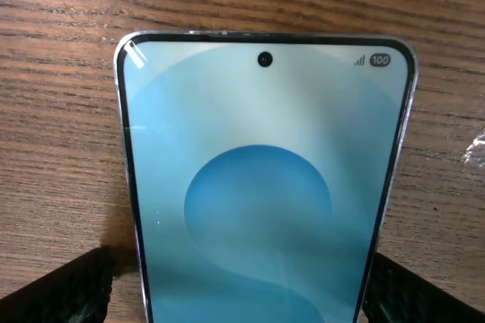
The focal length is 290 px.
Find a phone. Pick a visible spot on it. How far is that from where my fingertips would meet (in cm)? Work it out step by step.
Where the fingertips would meet: at (236, 265), depth ≈ 9.5 cm
Phone: at (263, 113), depth ≈ 7.0 cm
Forward = object depth − fingertip depth = 7.0 − 9.5 = -2.5 cm
Right of the fingertips ≈ 0.7 cm
Down from the fingertips ≈ -4.5 cm
Total distance = √(forward² + right² + down²) = √((-2.5)² + 0.7² + (-4.5)²) = 5.2 cm
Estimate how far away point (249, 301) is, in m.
0.090
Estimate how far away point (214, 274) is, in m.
0.087
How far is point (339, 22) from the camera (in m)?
0.071
